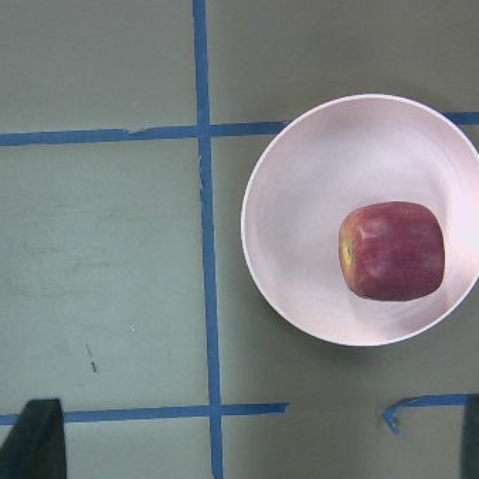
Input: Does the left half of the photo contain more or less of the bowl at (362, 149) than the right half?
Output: less
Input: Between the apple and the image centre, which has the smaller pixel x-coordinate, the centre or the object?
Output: the centre
